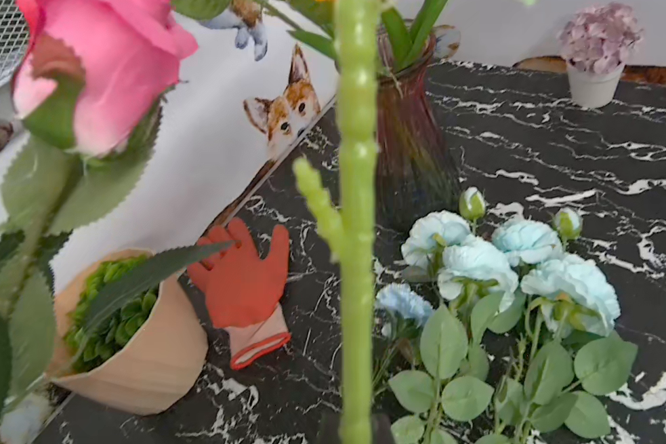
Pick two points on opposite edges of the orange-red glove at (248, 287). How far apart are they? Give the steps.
Physical size ≈ 9.9 cm
Edges: (207, 307), (287, 269)
Apparent size = √((287 − 207)² + (307 − 269)²) = 89 px
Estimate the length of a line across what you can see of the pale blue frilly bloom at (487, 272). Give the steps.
Physical size ≈ 6.6 cm
Edges: (442, 265), (517, 278)
Apparent size = √((517 − 442)² + (278 − 265)²) = 76 px
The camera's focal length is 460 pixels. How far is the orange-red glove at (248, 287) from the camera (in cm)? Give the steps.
Distance = focal length × physical size / apparent size = 460 × 9.9 / 89 = 51.2 cm
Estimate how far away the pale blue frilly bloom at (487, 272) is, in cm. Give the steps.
Distance = focal length × physical size / apparent size = 460 × 6.6 / 76 = 39.9 cm
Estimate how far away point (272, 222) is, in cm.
62.7
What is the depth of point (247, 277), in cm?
54.4
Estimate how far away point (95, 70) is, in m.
0.121
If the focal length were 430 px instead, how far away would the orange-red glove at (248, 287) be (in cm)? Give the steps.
Distance = focal length × physical size / apparent size = 430 × 9.9 / 89 = 47.8 cm
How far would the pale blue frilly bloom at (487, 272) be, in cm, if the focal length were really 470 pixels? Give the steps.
Distance = focal length × physical size / apparent size = 470 × 6.6 / 76 = 40.8 cm
